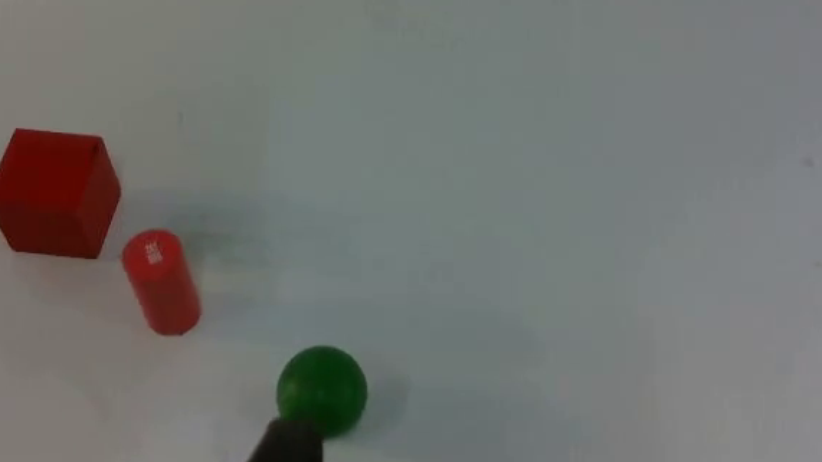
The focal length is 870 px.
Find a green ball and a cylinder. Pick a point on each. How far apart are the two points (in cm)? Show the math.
Green ball: pixel (321, 392), depth ≈ 40.9 cm
Cylinder: pixel (154, 264), depth ≈ 41.8 cm
Offset across the image ≈ 10.0 cm
Depth offset = 41.8 - 40.9 = 0.9 cm
Straight-line distance = √(offset across the image² + depth offset²) = √(10.0² + 0.9²) = 10.0 cm
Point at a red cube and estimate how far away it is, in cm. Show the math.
Location: (55, 190)
Opposite edges: (47, 254), (59, 132)
Span in the image = √((59 - 47)² + (254 - 132)²) = 123 px
True span ≈ 6.7 cm
Depth = focal length · true span / span in the image = 870 · 6.7 / 123 = 47.4 cm
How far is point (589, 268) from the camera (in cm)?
49.2
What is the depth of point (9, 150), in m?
0.469
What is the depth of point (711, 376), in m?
0.454
